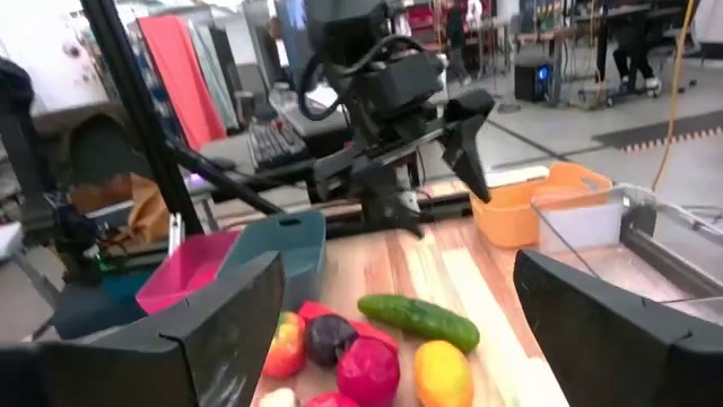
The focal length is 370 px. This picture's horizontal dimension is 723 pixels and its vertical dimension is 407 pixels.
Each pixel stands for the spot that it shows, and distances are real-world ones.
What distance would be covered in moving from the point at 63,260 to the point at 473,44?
5200 millimetres

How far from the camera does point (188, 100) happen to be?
3.495m

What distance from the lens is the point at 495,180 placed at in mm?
820

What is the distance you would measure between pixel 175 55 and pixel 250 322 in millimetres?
3975

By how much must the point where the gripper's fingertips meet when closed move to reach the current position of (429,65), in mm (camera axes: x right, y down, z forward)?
(41, -130, 182)

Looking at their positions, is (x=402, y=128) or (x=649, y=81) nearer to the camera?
(x=402, y=128)

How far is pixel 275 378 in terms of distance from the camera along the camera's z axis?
1.424 ft

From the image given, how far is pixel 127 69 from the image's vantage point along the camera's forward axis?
568 millimetres

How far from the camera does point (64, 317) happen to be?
3.752 ft

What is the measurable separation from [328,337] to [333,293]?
16.3 cm

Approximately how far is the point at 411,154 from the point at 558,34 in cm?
515.2

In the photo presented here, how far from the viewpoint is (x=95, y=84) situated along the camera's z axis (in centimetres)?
344.8

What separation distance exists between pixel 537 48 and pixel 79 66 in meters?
5.149

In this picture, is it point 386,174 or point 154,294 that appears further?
point 154,294

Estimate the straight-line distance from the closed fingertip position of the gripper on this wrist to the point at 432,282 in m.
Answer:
0.463

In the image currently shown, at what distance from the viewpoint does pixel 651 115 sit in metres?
3.658

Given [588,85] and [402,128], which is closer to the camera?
[402,128]

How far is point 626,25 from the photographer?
3.871 m

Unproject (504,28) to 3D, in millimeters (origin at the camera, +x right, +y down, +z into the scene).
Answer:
(1832, -2335, 4806)

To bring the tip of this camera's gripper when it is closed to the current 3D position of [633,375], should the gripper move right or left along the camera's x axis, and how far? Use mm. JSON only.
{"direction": "right", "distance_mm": 38}

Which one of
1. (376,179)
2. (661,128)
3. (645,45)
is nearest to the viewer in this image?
(376,179)

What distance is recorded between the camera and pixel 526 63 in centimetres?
460.2

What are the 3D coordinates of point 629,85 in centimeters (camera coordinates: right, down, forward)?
(297.1, -135.4, 407.9)

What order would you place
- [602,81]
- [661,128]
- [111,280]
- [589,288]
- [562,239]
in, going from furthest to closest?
[602,81]
[661,128]
[111,280]
[562,239]
[589,288]

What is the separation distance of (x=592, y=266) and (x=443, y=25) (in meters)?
5.015

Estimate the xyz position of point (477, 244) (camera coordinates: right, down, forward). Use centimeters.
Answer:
(19.0, 6.6, 62.4)

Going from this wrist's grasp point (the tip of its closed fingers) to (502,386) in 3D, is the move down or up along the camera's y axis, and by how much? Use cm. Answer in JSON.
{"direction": "down", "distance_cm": 16.9}
